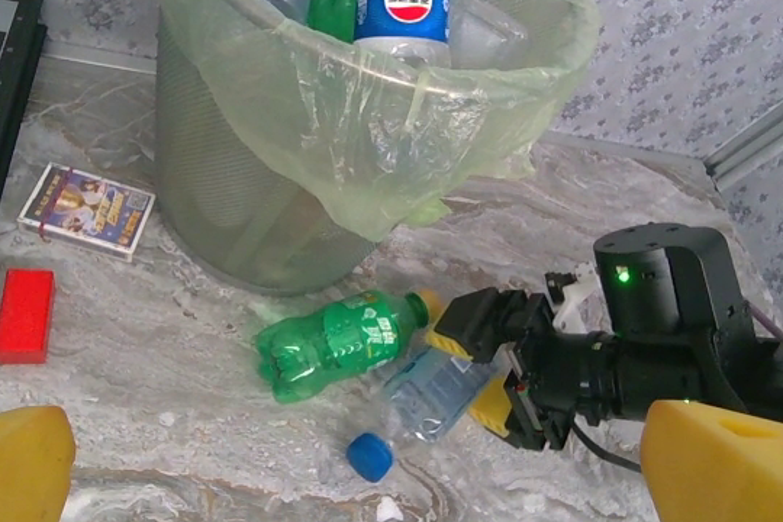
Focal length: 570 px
With the gripper fixed, is moving the bin at 238,208 to the right what it would take to align them? Return a boolean. Answer: True
Is the green bottle right or left of the gripper's fingertips from this viewpoint? Answer: Left
On the screen, to get to the bin at 238,208, which vertical direction does the green bottle need to take? Answer: Up
